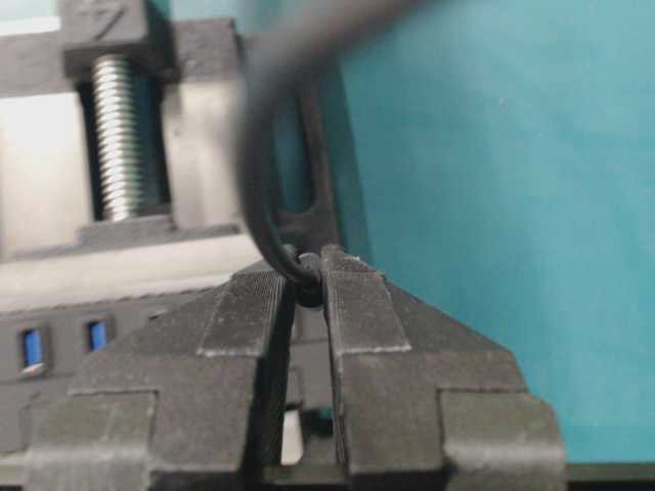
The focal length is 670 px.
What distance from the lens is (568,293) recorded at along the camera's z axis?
300 millimetres

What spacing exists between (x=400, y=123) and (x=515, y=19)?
77mm

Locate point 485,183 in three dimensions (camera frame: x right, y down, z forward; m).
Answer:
(0.074, -0.032, 0.303)

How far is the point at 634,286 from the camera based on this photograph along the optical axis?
0.996ft

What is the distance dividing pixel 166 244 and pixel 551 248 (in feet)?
0.569

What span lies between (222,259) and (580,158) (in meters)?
0.180

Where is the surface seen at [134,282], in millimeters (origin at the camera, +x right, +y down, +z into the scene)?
(-65, 10, 227)

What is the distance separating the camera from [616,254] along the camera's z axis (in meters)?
0.305

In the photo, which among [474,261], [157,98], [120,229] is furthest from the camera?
[474,261]

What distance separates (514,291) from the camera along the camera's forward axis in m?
0.297

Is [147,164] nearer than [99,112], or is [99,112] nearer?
[99,112]

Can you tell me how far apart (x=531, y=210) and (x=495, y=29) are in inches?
3.46

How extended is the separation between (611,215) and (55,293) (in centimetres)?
24.0

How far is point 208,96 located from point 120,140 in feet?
0.135

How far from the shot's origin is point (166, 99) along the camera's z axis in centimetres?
26.3

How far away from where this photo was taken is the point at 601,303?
301mm

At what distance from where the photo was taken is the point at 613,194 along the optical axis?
0.309 m

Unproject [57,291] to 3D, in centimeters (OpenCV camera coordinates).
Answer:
(-8.9, 1.2, 22.3)

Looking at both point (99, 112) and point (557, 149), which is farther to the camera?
point (557, 149)

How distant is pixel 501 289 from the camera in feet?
0.973

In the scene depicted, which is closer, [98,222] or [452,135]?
[98,222]

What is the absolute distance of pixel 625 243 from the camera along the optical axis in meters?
0.306

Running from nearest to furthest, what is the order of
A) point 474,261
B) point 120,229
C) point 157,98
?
point 120,229 → point 157,98 → point 474,261
